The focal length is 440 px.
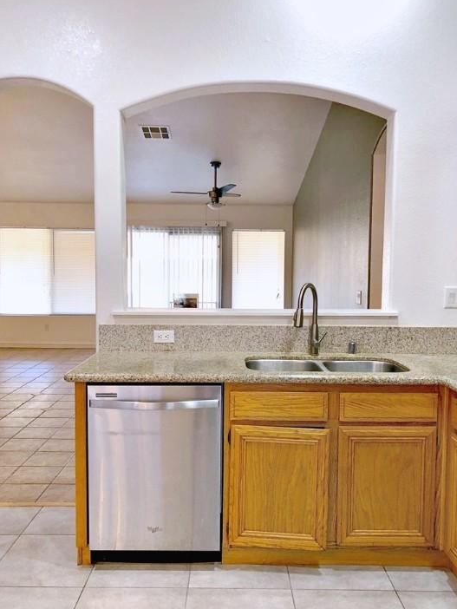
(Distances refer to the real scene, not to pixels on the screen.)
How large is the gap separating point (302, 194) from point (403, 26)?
4.60 metres

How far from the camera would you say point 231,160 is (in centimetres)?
615

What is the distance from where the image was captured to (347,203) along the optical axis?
153 inches

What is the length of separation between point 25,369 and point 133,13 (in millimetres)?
5216

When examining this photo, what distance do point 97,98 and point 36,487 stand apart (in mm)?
2311

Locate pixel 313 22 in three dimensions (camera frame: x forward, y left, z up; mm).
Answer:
(2364, -457, 1516)

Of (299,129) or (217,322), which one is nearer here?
(217,322)

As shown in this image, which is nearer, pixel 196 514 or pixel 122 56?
pixel 196 514

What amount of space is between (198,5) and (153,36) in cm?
29

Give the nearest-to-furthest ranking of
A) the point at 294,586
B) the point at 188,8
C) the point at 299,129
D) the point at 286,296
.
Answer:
1. the point at 294,586
2. the point at 188,8
3. the point at 299,129
4. the point at 286,296

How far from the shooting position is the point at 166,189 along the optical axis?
23.9 feet

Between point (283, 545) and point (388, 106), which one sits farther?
point (388, 106)

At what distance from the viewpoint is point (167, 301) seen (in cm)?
807

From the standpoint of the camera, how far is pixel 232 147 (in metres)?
5.68

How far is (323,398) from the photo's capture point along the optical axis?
1904 mm

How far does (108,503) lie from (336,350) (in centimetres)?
140

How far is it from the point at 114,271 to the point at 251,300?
5834 mm

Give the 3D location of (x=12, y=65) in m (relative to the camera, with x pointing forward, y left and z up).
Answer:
(2.39, 1.16, 1.29)

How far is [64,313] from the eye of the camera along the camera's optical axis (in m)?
8.20

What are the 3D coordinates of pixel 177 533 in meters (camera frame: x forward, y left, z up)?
(1.95, 0.23, -1.02)

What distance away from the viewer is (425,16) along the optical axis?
2.37 metres

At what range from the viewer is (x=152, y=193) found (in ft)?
24.7

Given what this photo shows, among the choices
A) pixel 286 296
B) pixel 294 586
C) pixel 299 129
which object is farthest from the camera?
pixel 286 296
